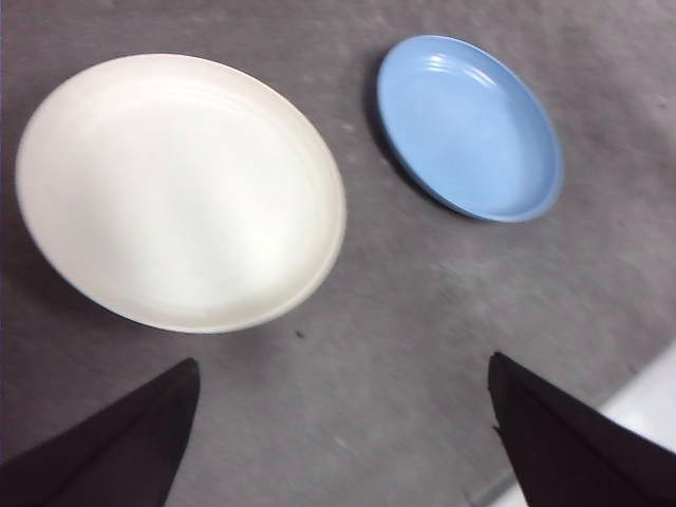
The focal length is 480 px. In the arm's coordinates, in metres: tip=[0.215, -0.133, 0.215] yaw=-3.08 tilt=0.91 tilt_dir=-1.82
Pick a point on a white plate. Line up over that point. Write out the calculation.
White plate: at (180, 190)
Spot straight below the gripper: (230, 451)
Gap right in the picture: about -0.055 m
Gap up in the picture: about 0.166 m
Picture right, in the arm's axes = (cos(yaw), sin(yaw)) = (cos(-3.08), sin(-3.08)) = (-0.998, -0.062)
Picture up, in the arm's axes = (-sin(yaw), cos(yaw)) = (0.062, -0.998)
Move = gap right * picture right + gap up * picture up = -0.055 * (-0.998, -0.062) + 0.166 * (0.062, -0.998) = (0.065, -0.162) m
New position = tip + move = (0.215, -0.133) + (0.065, -0.162) = (0.280, -0.295) m
Length of the move = sqrt(0.065^2 + (-0.162)^2) = 0.175 m
Lined up already (within 0.02 m)? 0.175 >= 0.02, so no
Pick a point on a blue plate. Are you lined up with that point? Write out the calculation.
Blue plate: at (469, 126)
Spot straight below the gripper: (230, 451)
Gap right in the picture: about 0.200 m
Gap up in the picture: about 0.305 m
Picture right, in the arm's axes = (cos(yaw), sin(yaw)) = (cos(-3.08), sin(-3.08)) = (-0.998, -0.062)
Picture up, in the arm's axes = (-sin(yaw), cos(yaw)) = (0.062, -0.998)
Move = gap right * picture right + gap up * picture up = 0.200 * (-0.998, -0.062) + 0.305 * (0.062, -0.998) = (-0.181, -0.317) m
New position = tip + move = (0.215, -0.133) + (-0.181, -0.317) = (0.034, -0.450) m
Length of the move = sqrt((-0.181)^2 + (-0.317)^2) = 0.365 m
Lined up (within 0.02 m)? 0.365 >= 0.02, so no
